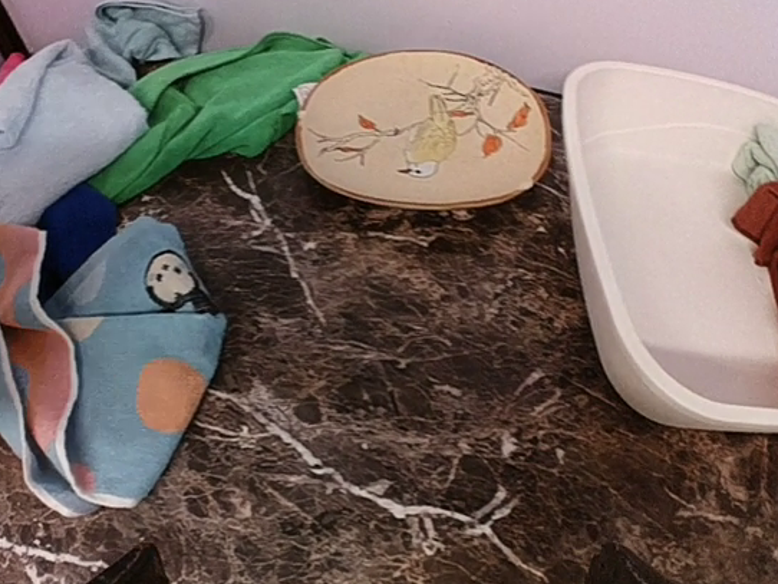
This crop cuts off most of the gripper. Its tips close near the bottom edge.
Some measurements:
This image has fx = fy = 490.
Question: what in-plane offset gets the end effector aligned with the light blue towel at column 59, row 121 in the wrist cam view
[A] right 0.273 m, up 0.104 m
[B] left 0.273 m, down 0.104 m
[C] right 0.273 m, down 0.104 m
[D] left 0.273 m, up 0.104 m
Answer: D

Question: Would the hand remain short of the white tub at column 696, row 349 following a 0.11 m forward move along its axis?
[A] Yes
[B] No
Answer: A

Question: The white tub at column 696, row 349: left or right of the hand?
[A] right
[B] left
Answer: A

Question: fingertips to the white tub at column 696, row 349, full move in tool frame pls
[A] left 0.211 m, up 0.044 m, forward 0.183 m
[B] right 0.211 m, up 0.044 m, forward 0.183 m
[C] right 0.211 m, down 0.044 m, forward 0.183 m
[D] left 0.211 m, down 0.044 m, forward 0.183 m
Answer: C

